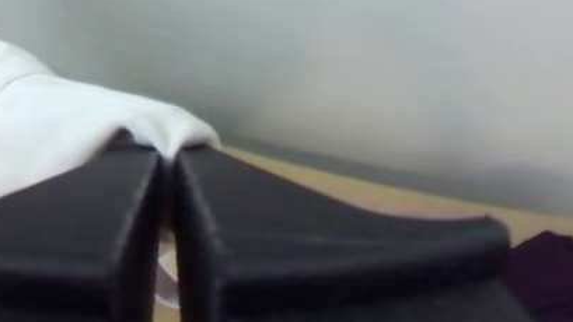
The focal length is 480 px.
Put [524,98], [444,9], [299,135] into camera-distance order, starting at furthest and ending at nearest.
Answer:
[299,135] → [524,98] → [444,9]

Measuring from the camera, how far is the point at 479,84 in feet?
1.752

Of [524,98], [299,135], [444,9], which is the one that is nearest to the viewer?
[444,9]

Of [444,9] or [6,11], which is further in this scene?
[6,11]

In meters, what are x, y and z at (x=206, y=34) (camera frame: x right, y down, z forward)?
(-0.093, -0.149, 0.547)

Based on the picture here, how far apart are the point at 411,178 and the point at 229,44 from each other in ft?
1.067

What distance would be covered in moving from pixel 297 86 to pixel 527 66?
282mm

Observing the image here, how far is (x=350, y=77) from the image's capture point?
56.0cm

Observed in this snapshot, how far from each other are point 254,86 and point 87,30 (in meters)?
0.234

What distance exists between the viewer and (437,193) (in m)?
0.694

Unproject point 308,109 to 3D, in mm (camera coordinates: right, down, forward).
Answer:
(28, -64, 611)

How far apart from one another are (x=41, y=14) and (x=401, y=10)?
470mm

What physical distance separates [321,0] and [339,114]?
16.5 cm

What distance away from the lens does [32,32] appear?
1.979 ft

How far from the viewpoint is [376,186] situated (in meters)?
0.616

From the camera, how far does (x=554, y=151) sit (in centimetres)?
59.8

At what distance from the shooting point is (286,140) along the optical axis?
0.665m

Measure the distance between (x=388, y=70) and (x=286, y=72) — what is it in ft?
0.402

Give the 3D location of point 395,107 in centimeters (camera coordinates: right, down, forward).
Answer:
(13.5, -6.0, 58.3)

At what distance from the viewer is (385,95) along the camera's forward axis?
22.49 inches

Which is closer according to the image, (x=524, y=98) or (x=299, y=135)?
(x=524, y=98)

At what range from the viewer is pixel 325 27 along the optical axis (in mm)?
511
